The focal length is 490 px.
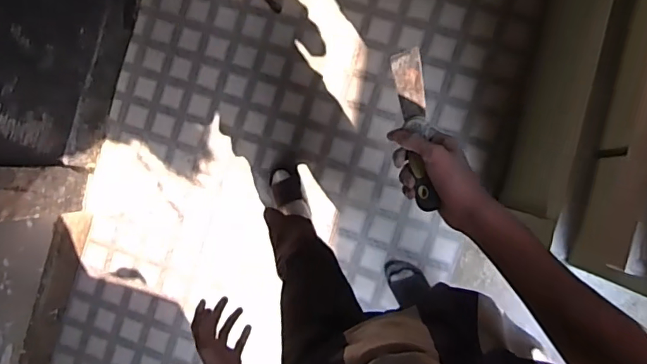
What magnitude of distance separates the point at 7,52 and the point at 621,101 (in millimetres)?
1327

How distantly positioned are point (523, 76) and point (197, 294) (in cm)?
120.0

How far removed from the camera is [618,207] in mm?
760

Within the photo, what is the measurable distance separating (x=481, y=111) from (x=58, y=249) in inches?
57.08

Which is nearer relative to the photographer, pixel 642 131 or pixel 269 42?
pixel 642 131

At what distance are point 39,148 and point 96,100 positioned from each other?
0.249 metres

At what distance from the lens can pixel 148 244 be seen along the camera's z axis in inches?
61.33

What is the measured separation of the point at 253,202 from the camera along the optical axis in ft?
5.049

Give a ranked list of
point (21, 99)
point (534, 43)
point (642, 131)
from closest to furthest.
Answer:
point (642, 131)
point (21, 99)
point (534, 43)

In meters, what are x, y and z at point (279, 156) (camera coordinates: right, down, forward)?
(-0.143, -0.082, 1.559)

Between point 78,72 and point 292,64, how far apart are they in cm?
63.9

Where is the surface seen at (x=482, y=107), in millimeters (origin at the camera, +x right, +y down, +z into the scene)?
(484, -226, 1494)

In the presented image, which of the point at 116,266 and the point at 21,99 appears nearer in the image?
the point at 21,99

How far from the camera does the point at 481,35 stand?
4.810 ft

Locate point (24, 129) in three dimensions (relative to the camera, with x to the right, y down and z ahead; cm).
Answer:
(-78.7, -13.8, 125.6)

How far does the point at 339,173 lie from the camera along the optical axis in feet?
5.022

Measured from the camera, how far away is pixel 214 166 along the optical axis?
61.64 inches

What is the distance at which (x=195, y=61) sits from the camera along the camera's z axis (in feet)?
5.146

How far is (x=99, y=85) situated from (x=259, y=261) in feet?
2.445

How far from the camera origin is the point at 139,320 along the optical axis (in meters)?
1.568

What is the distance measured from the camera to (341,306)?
0.971 meters

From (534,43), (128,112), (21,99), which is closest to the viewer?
(21,99)
